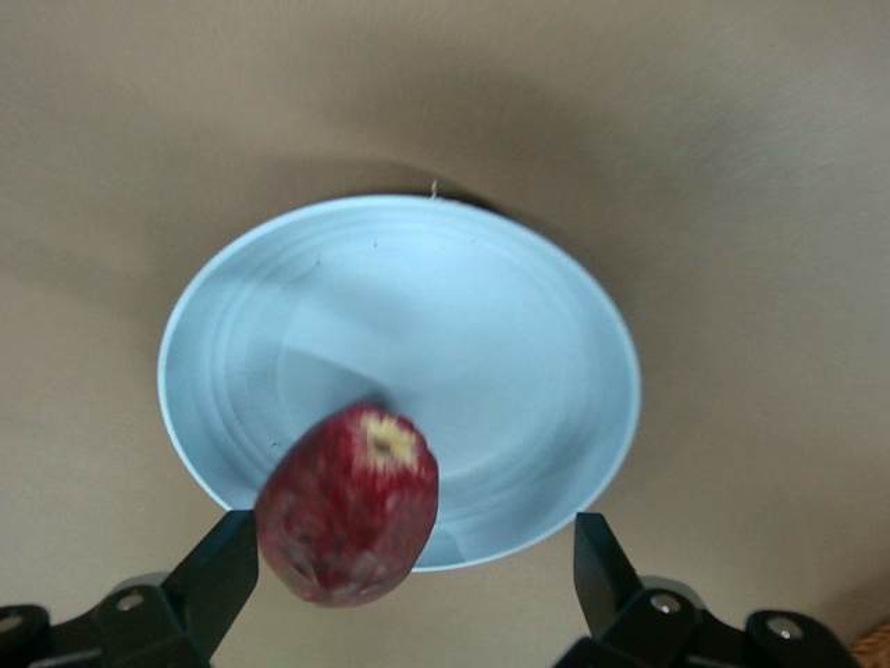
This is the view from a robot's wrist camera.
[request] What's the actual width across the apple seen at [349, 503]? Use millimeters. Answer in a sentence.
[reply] I'd put it at 74 mm.
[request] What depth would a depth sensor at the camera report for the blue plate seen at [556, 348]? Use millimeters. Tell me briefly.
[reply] Looks like 238 mm.
